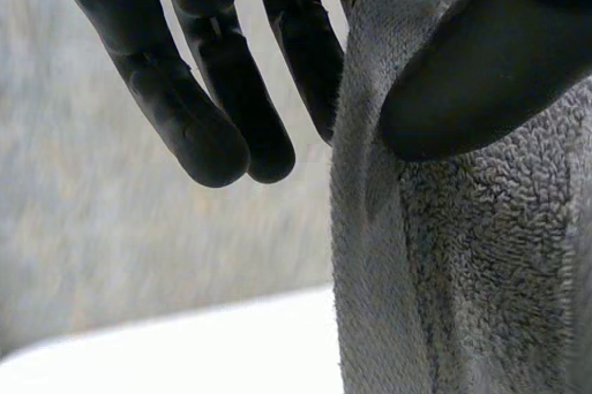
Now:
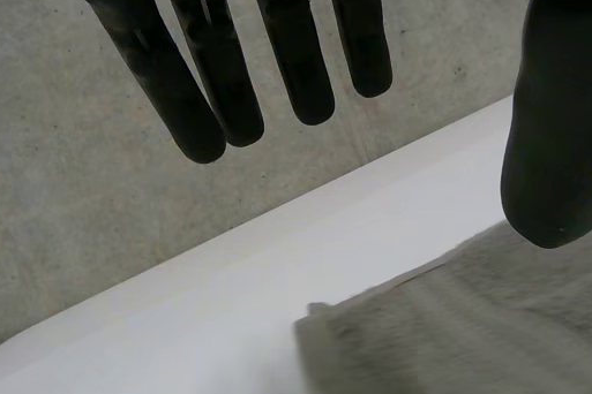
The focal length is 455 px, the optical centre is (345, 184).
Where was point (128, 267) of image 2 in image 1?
[166, 307]
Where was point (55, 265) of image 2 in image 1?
[98, 284]
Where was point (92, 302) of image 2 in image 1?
[122, 334]
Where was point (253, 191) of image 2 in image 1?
[310, 265]
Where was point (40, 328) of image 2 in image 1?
[63, 347]
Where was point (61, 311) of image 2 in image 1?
[87, 332]
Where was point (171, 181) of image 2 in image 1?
[236, 233]
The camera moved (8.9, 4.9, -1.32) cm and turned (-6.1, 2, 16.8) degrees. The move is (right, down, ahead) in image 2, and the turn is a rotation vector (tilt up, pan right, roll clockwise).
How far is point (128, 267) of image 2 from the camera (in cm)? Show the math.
Match in image 1: (166, 307)
Lens distortion: small
Without the rotation = (166, 307) rotated by (6.1, -2, -16.8) degrees = (189, 306)
Disparity in x = 189 - 128 = 61 px
Pixels from centre = 189 - 345 = -156 px
Depth = (focal length × move right - pixels from centre × move ahead) / disparity = (455 × 8.9 - (-156) × (-1.32)) / 61 = (4049.5 - 205.92) / 61 = 3843.58 / 61 = 63.0 cm
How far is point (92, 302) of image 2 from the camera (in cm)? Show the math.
Match in image 1: (122, 334)
Lens distortion: small
Without the rotation = (122, 334) rotated by (6.1, -2, -16.8) degrees = (156, 343)
Disparity in x = 156 - 92 = 64 px
Pixels from centre = 156 - 345 = -189 px
Depth = (focal length × move right - pixels from centre × move ahead) / disparity = (455 × 8.9 - (-189) × (-1.32)) / 64 = (4049.5 - 249.48) / 64 = 3800.02 / 64 = 59.4 cm
